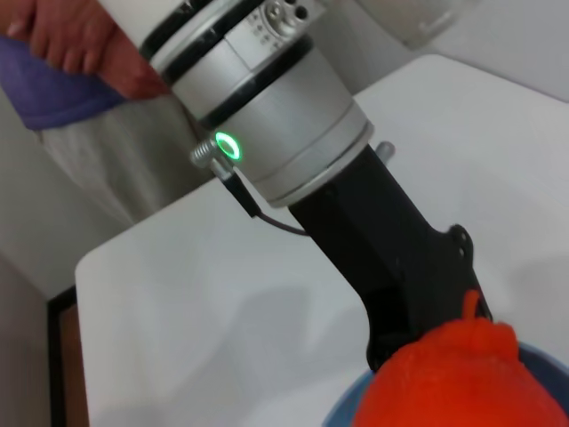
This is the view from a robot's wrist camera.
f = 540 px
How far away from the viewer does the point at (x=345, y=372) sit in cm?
42.9 cm
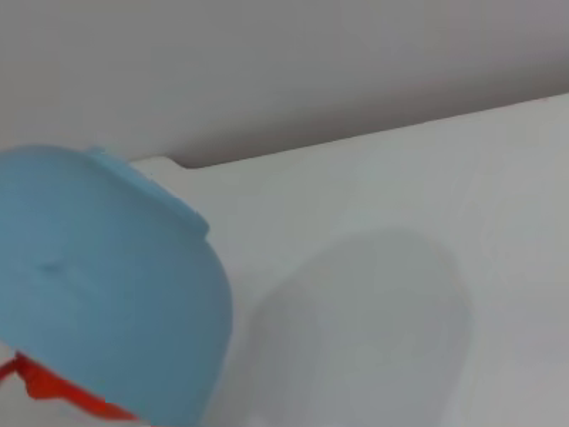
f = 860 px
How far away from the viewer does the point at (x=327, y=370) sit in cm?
45.8 cm
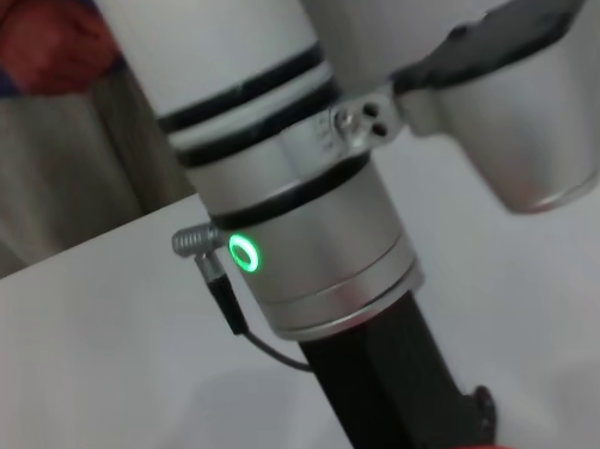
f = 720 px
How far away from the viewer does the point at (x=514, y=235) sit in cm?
58.0 cm
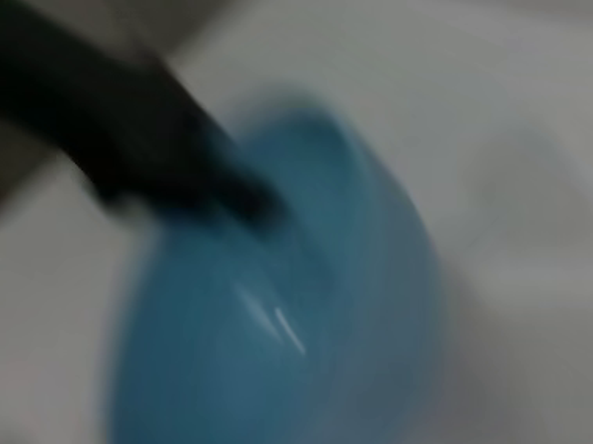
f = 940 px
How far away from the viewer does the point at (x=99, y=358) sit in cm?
56.4 cm
